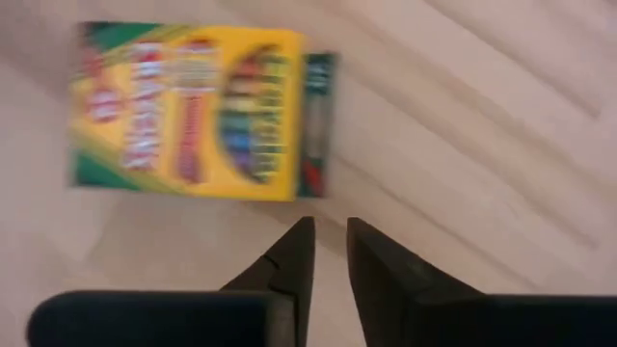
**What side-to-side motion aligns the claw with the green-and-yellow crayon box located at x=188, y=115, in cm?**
left 5.9 centimetres

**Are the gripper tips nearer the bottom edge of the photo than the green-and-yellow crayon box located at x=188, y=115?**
yes

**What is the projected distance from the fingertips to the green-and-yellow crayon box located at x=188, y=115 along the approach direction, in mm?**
about 34 millimetres

